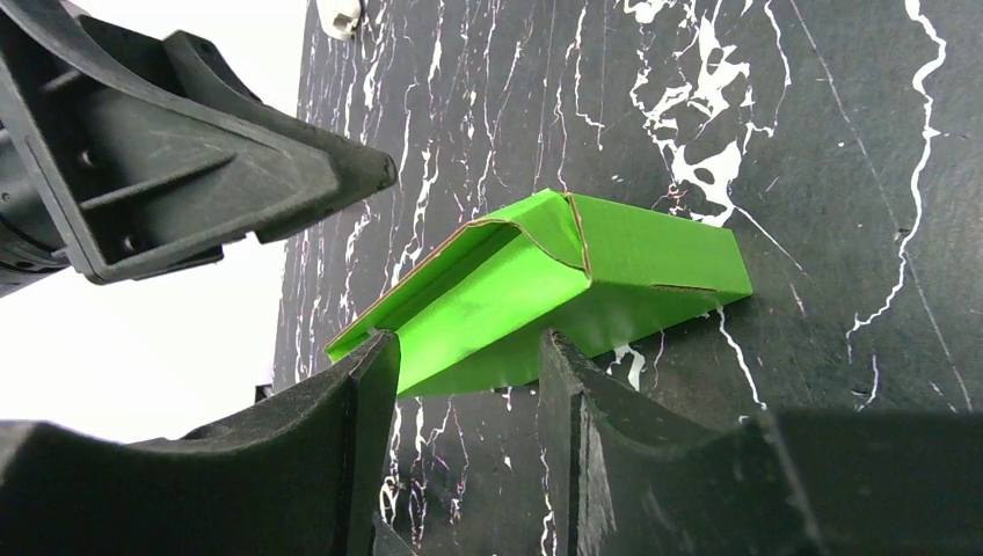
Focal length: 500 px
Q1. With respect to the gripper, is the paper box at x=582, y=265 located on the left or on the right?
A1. Right

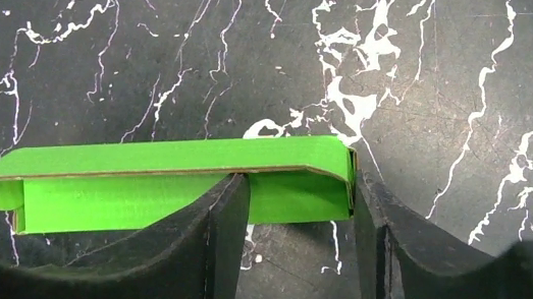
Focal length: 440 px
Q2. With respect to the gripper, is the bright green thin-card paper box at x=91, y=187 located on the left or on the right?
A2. Left

